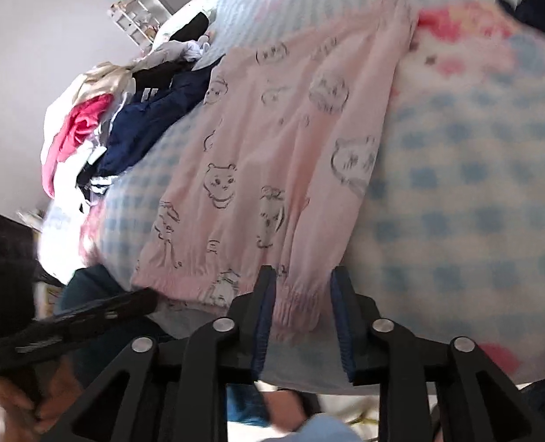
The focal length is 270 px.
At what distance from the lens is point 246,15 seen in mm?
542

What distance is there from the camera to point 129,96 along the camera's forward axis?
0.400 meters

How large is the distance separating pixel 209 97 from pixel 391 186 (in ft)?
0.860

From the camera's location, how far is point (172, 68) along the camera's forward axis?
49.0 centimetres

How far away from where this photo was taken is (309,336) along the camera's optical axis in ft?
0.510

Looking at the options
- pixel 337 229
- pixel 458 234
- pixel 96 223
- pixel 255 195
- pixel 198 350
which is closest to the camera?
pixel 198 350

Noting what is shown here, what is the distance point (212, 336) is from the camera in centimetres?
7.4

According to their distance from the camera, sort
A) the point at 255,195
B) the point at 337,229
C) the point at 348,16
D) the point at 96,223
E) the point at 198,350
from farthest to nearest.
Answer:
the point at 96,223, the point at 348,16, the point at 255,195, the point at 337,229, the point at 198,350

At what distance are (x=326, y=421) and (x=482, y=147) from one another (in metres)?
0.376

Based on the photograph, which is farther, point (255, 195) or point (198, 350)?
point (255, 195)

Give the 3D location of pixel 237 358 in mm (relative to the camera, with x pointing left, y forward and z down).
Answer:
(11, 70, 40)

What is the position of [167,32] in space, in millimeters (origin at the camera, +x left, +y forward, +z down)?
(565, 1065, -945)

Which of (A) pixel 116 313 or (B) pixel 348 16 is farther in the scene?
(B) pixel 348 16

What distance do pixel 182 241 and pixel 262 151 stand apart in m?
0.095

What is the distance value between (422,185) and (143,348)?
0.152m

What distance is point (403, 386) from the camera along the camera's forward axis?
0.051m

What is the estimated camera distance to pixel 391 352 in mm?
63

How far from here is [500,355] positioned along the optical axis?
3.33 inches

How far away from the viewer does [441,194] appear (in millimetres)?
126

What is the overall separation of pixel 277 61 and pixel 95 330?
0.312m

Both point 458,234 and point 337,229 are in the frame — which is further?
point 337,229

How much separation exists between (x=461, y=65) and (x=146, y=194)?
13.55 inches

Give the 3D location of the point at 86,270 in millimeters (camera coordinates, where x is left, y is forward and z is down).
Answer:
(272, 322, 75)
